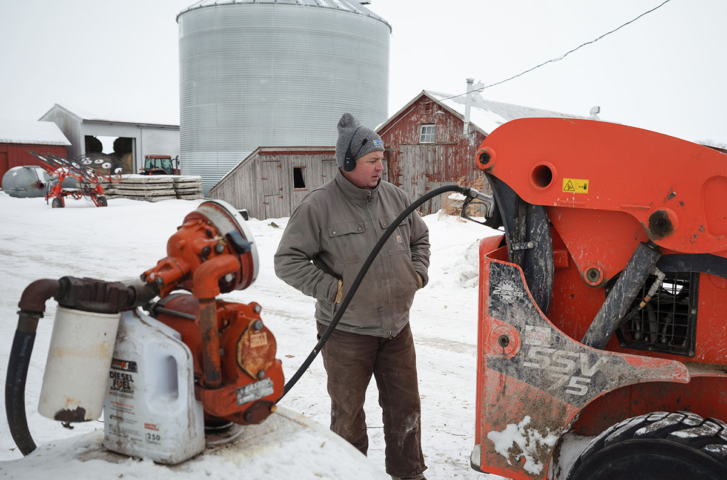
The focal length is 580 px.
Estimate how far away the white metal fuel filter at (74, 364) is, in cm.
167.7
